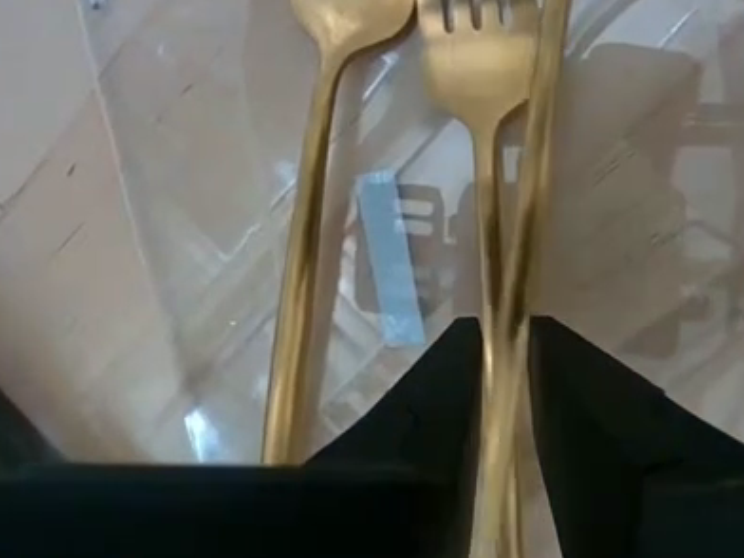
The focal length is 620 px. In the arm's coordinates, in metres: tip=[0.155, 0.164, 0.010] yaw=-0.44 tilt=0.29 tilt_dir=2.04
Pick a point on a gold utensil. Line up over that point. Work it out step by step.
Gold utensil: at (541, 114)
Where the gripper would land: (515, 307)
Gap right in the image ≈ 0.006 m
Gap up in the image ≈ 0.039 m
Image right, in the arm's axes = (cos(yaw), sin(yaw)) = (cos(-0.44), sin(-0.44)) = (0.905, -0.426)
Image up, in the arm's axes = (-sin(yaw), cos(yaw)) = (0.426, 0.905)
Move = gap right × image right + gap up × image up = 0.006 × (0.905, -0.426) + 0.039 × (0.426, 0.905) = (0.022, 0.033) m
New position = tip + move = (0.155, 0.164) + (0.022, 0.033) = (0.177, 0.197) m
Distance to move = √(0.022² + 0.033²) = 0.040 m
Lined up to begin with (within 0.02 m)? 0.040 ≥ 0.02, so no
